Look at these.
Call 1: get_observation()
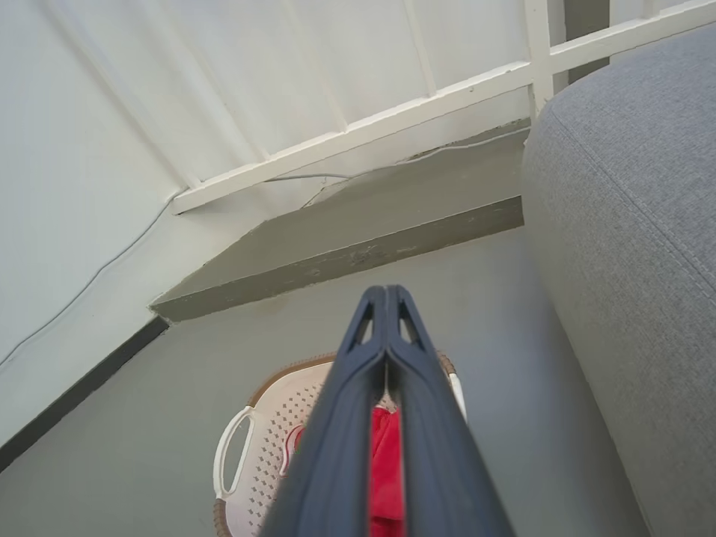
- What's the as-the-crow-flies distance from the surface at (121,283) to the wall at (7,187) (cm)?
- 28.9 cm
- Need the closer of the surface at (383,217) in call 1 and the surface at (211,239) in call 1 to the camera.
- the surface at (383,217) in call 1
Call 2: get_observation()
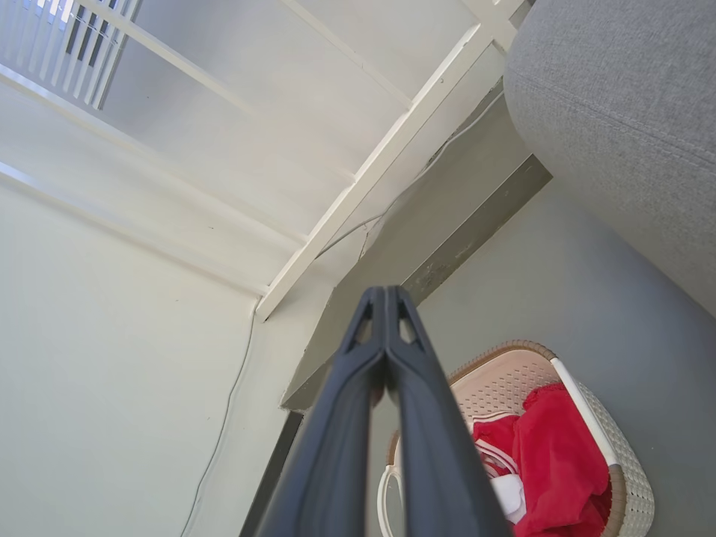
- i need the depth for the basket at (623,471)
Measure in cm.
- 27.9 cm
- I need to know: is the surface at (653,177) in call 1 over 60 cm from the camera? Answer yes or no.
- no
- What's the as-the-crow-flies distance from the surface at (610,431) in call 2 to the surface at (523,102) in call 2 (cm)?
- 32.8 cm
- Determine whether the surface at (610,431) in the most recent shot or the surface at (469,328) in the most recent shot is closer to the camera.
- the surface at (610,431) in the most recent shot
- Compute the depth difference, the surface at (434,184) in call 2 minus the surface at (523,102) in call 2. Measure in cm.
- 53.6 cm
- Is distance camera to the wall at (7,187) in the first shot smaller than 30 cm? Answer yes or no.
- no
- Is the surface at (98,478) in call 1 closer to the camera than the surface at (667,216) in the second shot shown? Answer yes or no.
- no
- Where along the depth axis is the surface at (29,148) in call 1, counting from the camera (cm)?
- 70.5 cm
